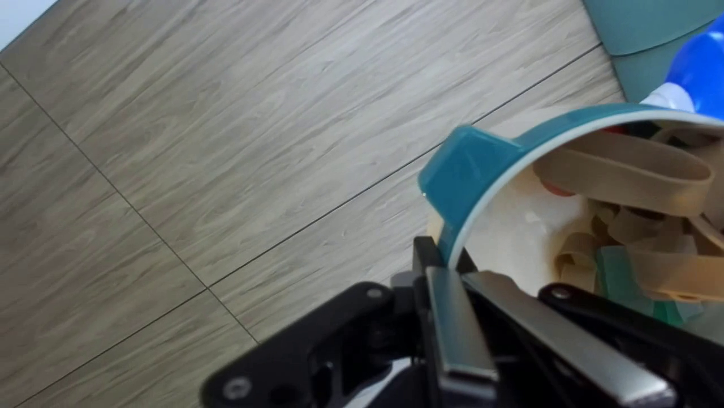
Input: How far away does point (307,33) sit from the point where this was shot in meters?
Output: 1.34 m
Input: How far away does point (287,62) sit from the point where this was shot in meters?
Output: 1.36 m
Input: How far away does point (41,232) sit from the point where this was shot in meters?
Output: 1.56 m
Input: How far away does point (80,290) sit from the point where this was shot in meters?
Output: 1.63 m
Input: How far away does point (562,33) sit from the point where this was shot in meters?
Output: 1.34 m
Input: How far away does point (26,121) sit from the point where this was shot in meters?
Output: 1.43 m
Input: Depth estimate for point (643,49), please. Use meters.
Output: 1.22 m
